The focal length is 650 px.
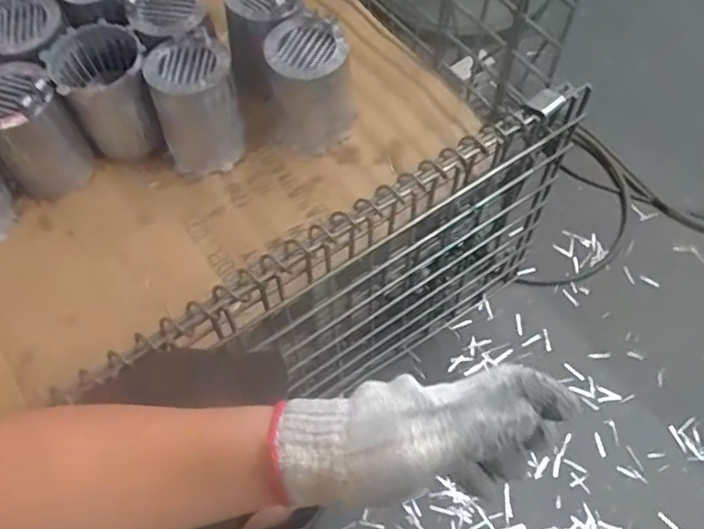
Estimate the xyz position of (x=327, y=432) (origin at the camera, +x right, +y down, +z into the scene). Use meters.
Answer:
(-0.013, 0.091, 0.352)

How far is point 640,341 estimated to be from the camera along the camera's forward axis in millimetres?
1055

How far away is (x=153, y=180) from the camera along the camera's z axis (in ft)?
2.281

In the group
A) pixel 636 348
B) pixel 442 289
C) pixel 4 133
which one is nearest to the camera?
pixel 4 133

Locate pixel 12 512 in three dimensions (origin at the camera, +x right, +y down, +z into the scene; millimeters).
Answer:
(-199, 146, 382)

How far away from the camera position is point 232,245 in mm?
670

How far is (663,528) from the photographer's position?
93.0 centimetres

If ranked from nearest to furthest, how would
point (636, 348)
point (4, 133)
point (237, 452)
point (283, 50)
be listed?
point (237, 452) → point (4, 133) → point (283, 50) → point (636, 348)

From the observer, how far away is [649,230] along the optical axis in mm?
1136

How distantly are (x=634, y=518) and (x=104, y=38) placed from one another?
0.926 m

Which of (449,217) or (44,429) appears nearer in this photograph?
(44,429)

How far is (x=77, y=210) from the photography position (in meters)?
0.688

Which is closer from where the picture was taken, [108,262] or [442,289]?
[108,262]

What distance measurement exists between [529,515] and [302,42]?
71.8 centimetres

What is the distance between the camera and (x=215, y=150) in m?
0.705

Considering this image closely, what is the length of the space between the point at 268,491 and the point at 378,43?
24.28 inches

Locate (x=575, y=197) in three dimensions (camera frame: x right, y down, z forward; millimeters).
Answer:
(398, -120, 1158)

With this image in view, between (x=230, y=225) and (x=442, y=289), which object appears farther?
(x=442, y=289)

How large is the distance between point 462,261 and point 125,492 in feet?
1.712

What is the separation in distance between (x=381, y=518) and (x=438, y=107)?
572 mm

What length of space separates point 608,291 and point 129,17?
2.750ft

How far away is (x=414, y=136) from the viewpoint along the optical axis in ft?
2.586

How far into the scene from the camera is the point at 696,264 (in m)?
1.124
